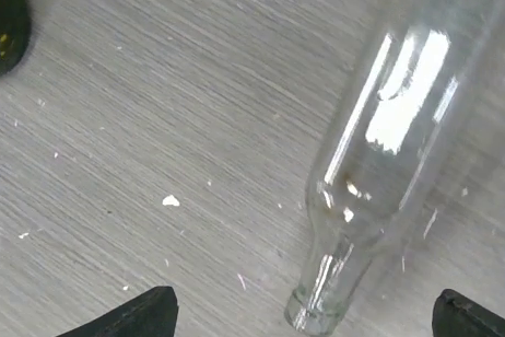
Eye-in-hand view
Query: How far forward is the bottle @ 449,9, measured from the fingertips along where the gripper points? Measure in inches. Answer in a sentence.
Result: For the fingertips to be even with the bottle @ 449,9, the arm must advance 6.7 inches.
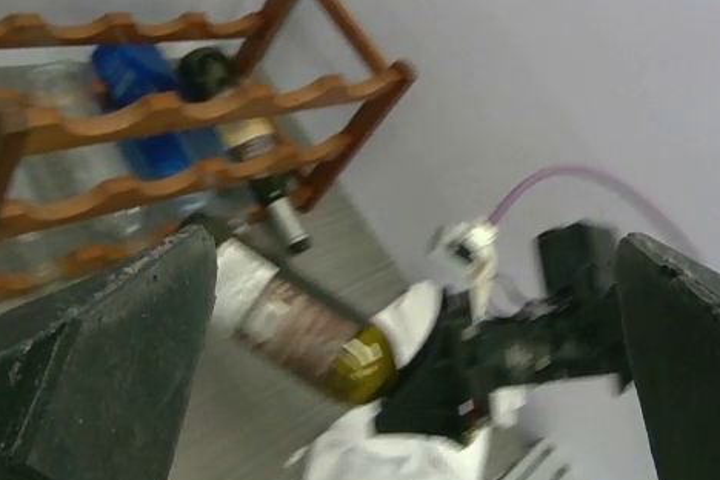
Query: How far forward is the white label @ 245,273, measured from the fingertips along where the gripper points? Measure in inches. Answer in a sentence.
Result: For the fingertips to be even with the white label @ 245,273, the arm must advance 7.1 inches.
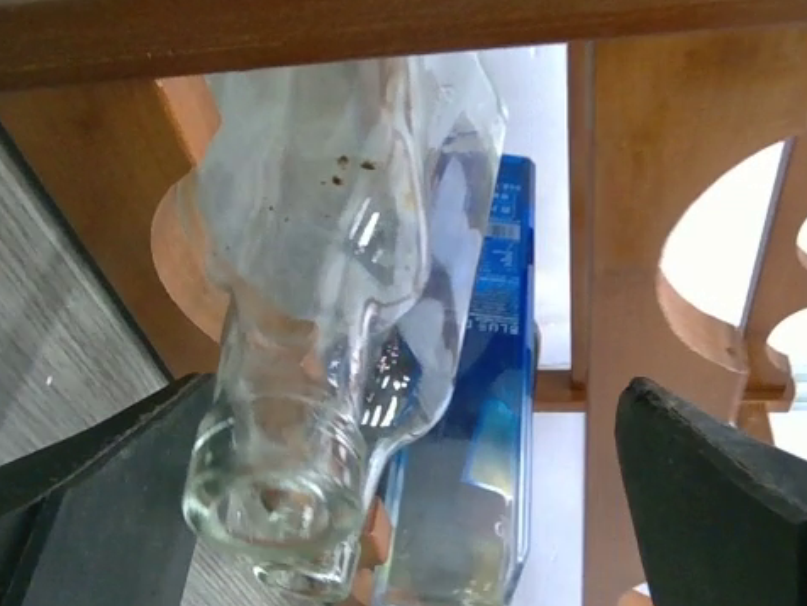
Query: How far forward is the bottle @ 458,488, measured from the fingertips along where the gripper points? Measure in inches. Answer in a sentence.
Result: For the fingertips to be even with the bottle @ 458,488, the arm must advance 2.4 inches.
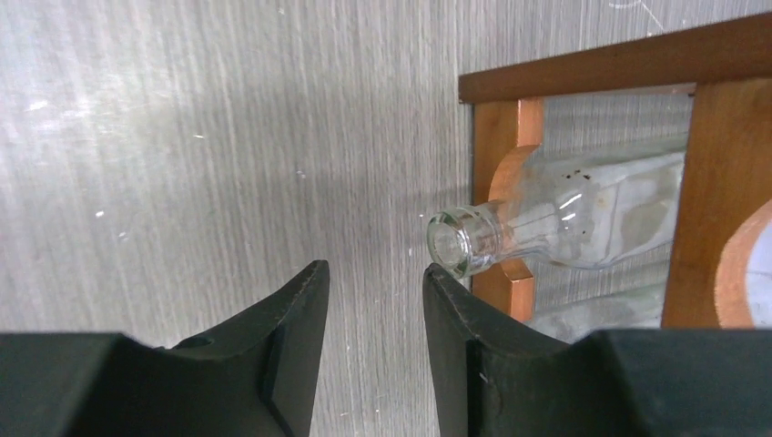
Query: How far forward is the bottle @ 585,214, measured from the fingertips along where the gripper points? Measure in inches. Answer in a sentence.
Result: For the fingertips to be even with the bottle @ 585,214, the arm must advance 1.6 inches.
